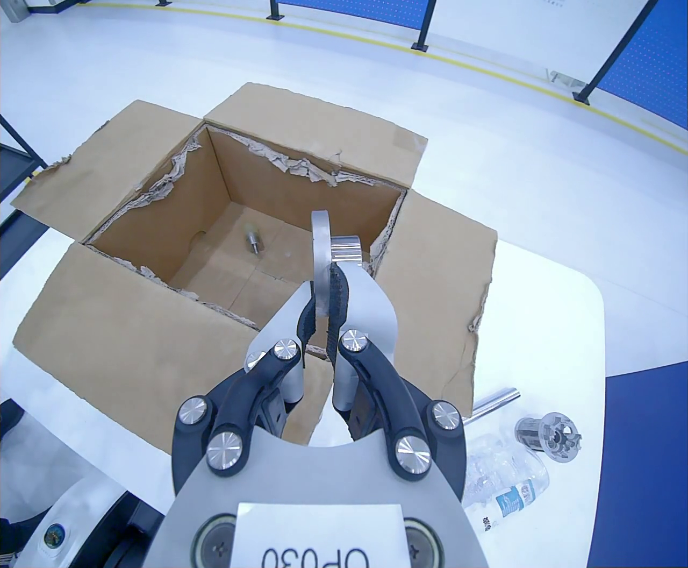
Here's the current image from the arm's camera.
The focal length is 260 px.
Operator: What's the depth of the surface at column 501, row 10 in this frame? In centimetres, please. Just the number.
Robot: 173.7
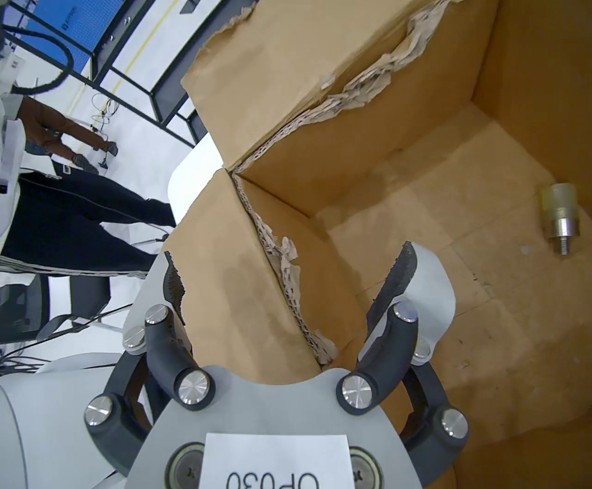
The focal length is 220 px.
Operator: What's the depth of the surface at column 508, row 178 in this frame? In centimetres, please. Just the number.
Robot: 21.3
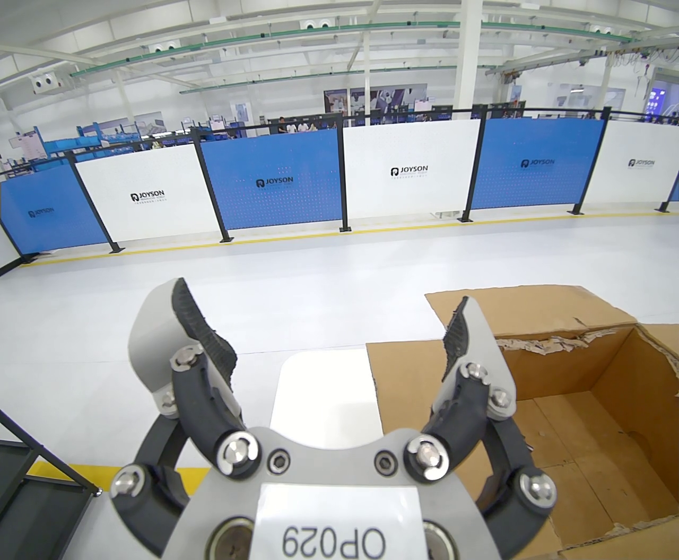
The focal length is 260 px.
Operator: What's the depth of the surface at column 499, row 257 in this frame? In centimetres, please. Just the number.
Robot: 223.7
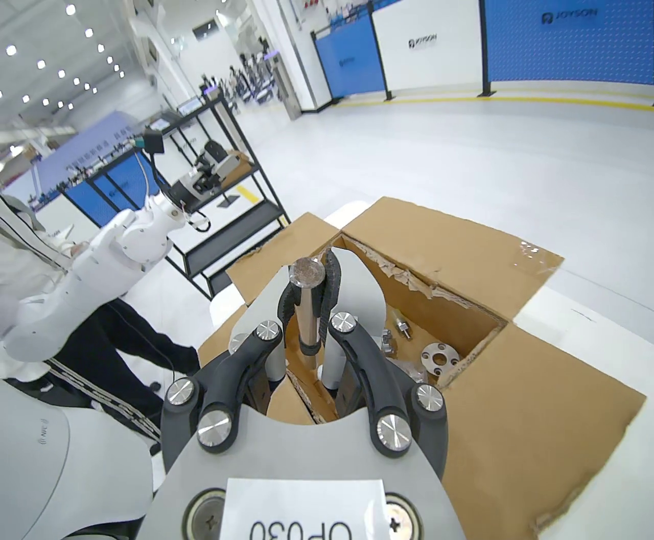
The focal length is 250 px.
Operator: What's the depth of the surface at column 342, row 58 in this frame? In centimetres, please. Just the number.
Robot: 358.4
